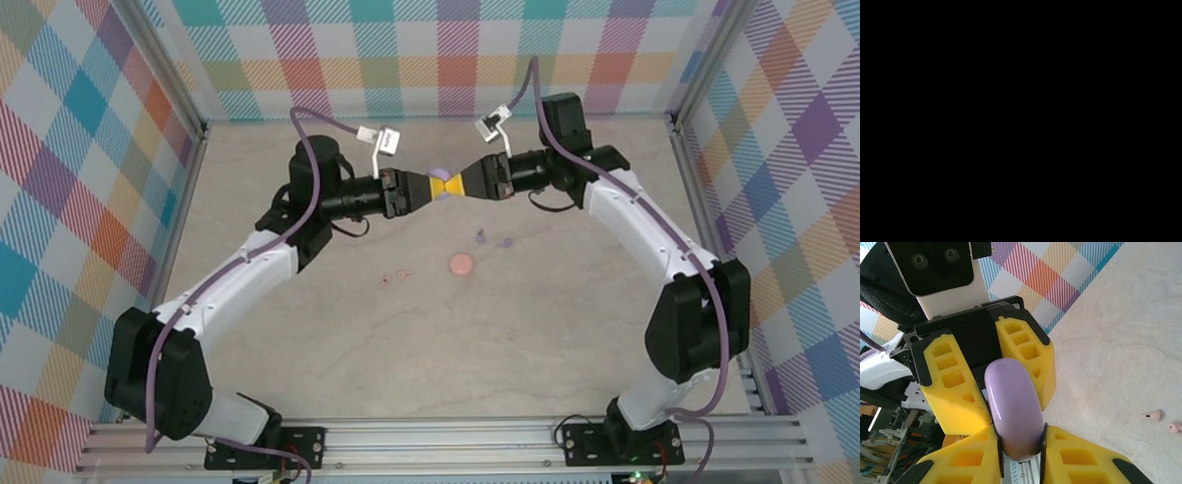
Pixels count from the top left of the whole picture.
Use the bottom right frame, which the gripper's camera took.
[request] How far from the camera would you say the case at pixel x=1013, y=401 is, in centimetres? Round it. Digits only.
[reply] 8
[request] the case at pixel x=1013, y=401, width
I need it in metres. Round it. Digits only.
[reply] 0.02
